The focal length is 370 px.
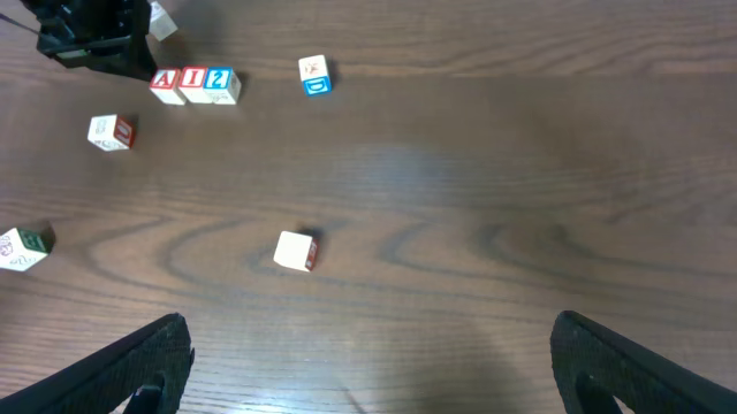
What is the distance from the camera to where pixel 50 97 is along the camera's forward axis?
0.476 metres

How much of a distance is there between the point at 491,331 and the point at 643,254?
16.5 centimetres

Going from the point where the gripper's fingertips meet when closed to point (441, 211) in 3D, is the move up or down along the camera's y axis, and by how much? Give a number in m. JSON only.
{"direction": "up", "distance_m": 0.029}

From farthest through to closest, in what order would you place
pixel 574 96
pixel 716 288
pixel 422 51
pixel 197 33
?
1. pixel 197 33
2. pixel 422 51
3. pixel 574 96
4. pixel 716 288

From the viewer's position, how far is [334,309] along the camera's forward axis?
1.182 feet

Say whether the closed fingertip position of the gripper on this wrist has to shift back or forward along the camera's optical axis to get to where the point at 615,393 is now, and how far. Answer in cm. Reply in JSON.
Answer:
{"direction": "back", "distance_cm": 2.6}

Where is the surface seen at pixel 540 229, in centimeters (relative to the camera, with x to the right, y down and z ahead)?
(17.4, 2.4, 37.0)

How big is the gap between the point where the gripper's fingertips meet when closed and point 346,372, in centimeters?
27.4

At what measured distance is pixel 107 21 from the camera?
351 mm

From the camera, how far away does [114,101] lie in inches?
18.33

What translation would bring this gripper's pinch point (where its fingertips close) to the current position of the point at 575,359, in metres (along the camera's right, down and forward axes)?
(0.047, -0.001, -0.013)

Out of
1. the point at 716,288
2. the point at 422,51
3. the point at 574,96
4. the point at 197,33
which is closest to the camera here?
the point at 716,288

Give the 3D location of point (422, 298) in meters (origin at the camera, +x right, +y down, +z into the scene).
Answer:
(0.054, 0.089, 0.357)

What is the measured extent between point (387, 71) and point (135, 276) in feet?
1.183

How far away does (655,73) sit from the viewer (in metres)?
0.417

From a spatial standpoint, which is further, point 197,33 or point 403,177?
point 197,33

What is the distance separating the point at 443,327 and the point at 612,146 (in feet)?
0.857

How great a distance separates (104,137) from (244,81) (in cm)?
16.9

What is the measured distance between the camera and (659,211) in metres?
0.366

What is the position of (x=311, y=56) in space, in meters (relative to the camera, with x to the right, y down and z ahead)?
(-0.066, -0.184, 0.462)

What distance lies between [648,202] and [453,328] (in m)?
0.234

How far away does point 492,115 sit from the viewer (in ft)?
1.364

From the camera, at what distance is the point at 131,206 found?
1.362ft

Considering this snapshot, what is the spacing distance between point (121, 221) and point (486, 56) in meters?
0.458

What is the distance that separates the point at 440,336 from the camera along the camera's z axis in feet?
1.131

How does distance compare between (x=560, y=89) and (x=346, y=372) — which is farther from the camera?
(x=560, y=89)

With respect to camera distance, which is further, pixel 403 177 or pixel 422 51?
pixel 422 51
